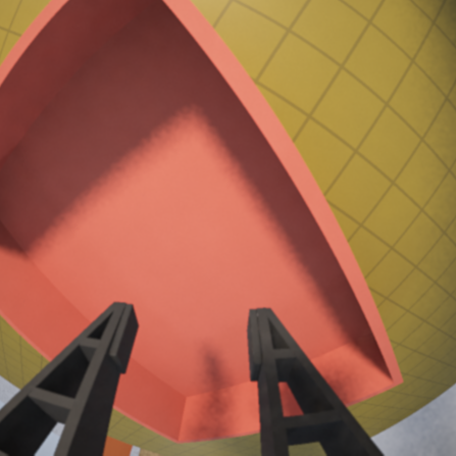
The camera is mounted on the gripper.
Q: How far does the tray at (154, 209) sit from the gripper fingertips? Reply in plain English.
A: Right now, the tray is 6.7 cm from the gripper tips.
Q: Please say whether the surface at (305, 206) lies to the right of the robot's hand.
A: yes
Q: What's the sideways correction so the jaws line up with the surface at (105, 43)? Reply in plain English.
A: Seen from the wrist camera, the surface at (105, 43) is offset from the fingertips by 4.5 cm to the left.
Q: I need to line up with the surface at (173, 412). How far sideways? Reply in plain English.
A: The TCP must translate sideways to align with the surface at (173, 412), by 3.0 cm to the left.
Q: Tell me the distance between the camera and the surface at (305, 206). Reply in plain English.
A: The surface at (305, 206) appears at a camera distance of 13.0 cm.
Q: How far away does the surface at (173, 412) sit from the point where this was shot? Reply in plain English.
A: The surface at (173, 412) has a depth from the camera of 19.0 cm.
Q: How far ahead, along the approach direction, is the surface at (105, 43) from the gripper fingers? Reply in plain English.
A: Ignoring sideways offset, the surface at (105, 43) is ahead of the fingertips along the gripper's pointing direction by 6.7 cm.
